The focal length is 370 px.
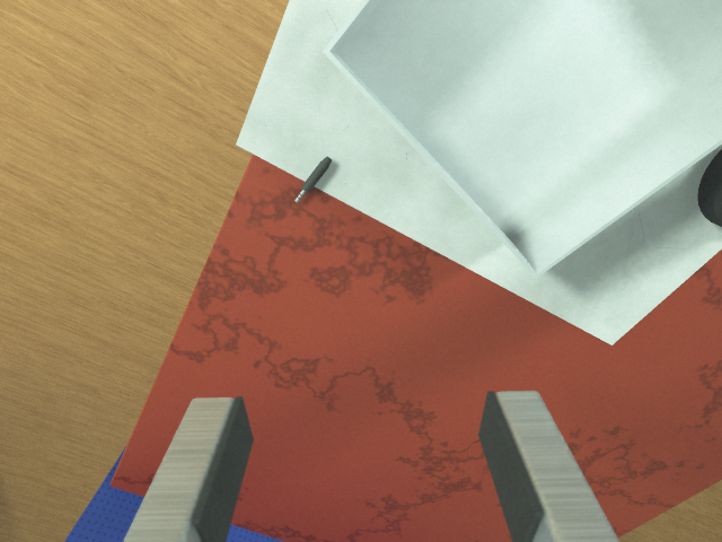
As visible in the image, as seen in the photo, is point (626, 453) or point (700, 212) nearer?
point (700, 212)

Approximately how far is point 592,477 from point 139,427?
60.1 cm

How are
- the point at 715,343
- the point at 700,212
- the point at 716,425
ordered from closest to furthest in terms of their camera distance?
the point at 700,212
the point at 715,343
the point at 716,425

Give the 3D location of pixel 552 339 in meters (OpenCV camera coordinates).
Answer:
(0.202, 0.072, 0.391)

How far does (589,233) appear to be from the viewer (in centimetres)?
26.5

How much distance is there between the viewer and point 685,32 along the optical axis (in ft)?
0.843

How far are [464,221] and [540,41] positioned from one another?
141 mm

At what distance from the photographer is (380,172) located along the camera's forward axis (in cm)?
31.0

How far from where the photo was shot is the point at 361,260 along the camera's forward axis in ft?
1.152

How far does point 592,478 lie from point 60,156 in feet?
5.456

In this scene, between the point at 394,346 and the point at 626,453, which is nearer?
the point at 394,346

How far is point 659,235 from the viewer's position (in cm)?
33.2

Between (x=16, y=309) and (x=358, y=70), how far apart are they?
1962 millimetres

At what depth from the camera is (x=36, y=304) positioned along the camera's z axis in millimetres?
1543

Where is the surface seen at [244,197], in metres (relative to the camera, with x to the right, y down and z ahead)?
(-0.102, -0.065, 0.324)

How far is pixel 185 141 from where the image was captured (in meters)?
1.218

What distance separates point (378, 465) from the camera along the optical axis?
49.9cm
